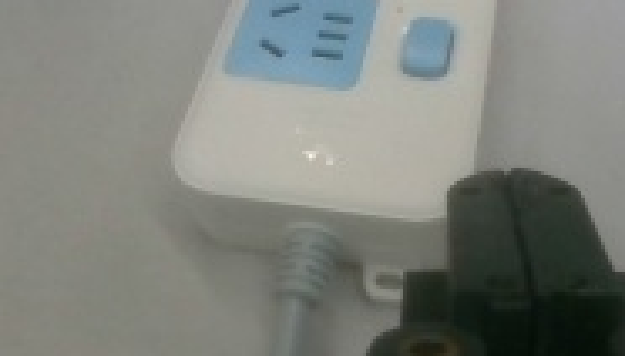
(1) Estimate the true distance between the surface at (418, 183) and the power strip @ (344, 31).
A: 0.050 m B: 0.013 m C: 0.025 m D: 0.006 m
Solution: A
(2) Please give distance of the surface at (5, 324) from the surface at (623, 206).
A: 0.232 m B: 0.161 m C: 0.337 m D: 0.487 m
Solution: B
(3) Straight-line distance, the surface at (21, 337) to the surface at (304, 347)?
A: 0.068 m B: 0.032 m
Solution: A
